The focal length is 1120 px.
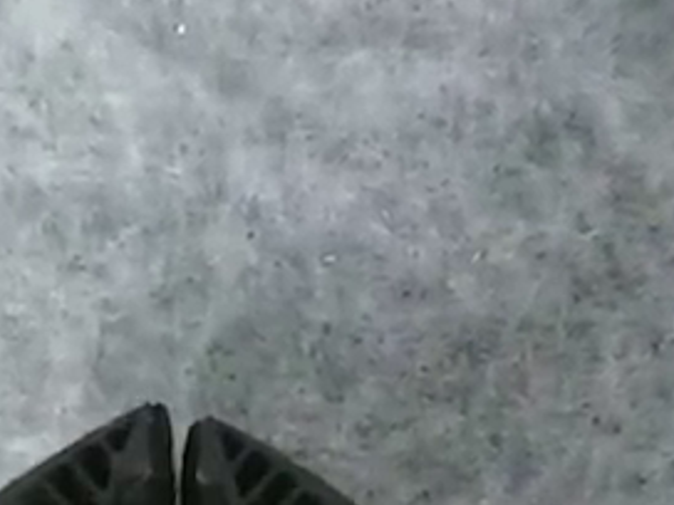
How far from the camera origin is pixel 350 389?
5.77 inches

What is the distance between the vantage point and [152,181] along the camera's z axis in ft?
0.47

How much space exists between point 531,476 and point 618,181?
0.133 feet

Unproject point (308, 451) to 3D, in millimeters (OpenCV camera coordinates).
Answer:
(-4, 26, 146)

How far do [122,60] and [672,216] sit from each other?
75mm

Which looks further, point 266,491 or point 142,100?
point 142,100

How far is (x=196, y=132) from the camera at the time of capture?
14.4 cm

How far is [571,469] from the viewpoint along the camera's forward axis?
0.498 ft

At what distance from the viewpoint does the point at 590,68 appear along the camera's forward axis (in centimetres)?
15.3

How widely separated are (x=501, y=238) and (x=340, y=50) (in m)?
0.03

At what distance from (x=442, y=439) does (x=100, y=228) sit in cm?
5.2

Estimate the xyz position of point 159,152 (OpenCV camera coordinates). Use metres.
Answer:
(-0.023, -0.013, 0.143)

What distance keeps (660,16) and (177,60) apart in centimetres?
6.4

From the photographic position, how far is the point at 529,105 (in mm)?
151

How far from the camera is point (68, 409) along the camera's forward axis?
0.461 ft

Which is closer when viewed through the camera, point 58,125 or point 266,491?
point 266,491

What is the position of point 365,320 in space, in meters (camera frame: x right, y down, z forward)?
(0.004, 0.009, 0.147)

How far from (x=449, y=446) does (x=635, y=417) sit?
25mm

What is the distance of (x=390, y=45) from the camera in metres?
0.15

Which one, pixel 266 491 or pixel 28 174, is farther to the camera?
pixel 28 174

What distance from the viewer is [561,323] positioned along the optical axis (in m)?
0.15
